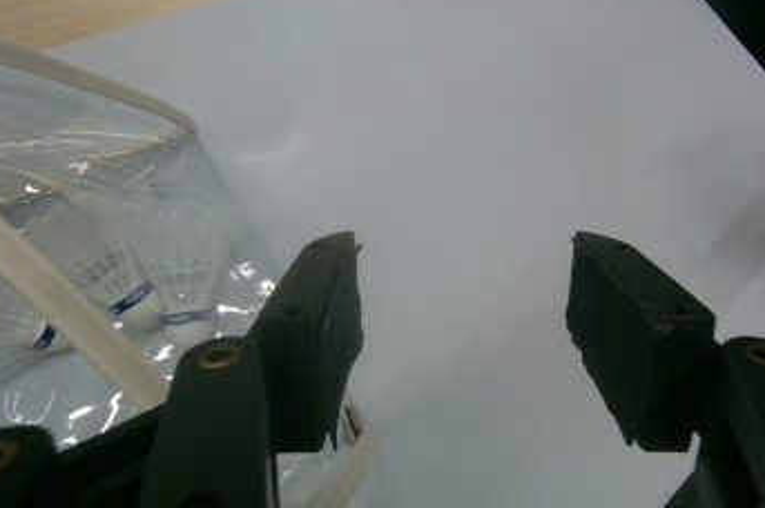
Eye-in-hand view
Physically, the white feather shuttlecock seen at [179, 235] is about 81 millimeters in length.
